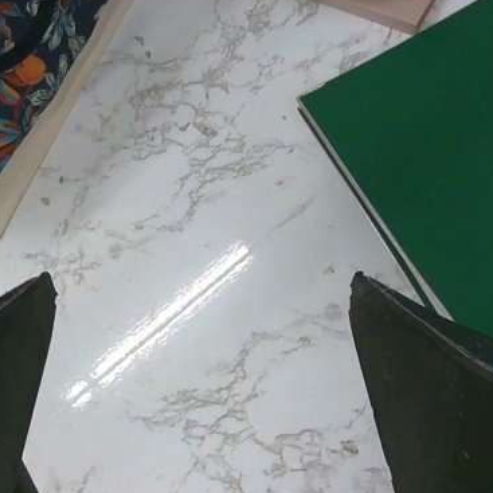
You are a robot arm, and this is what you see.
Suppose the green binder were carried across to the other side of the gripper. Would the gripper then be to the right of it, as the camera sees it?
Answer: Yes.
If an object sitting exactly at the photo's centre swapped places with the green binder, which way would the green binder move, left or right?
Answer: Left.
